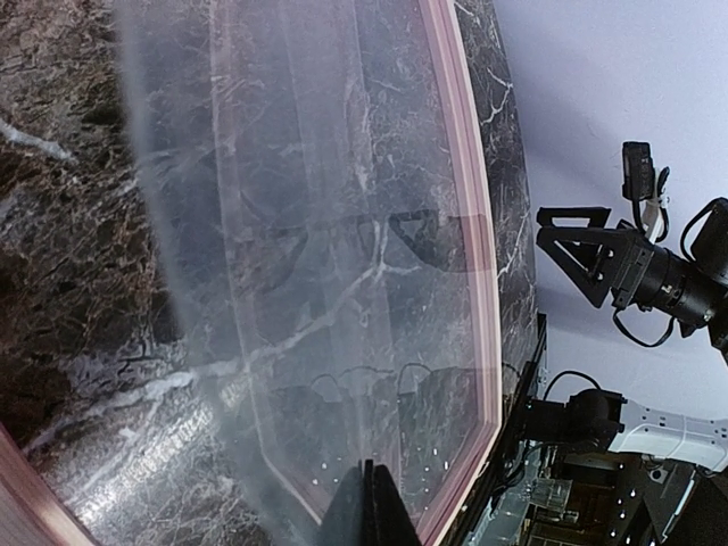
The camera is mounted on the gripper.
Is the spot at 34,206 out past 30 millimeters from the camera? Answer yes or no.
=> yes
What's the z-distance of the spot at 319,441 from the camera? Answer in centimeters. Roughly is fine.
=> about 17 centimeters
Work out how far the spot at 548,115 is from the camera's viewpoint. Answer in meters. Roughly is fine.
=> about 0.50 meters
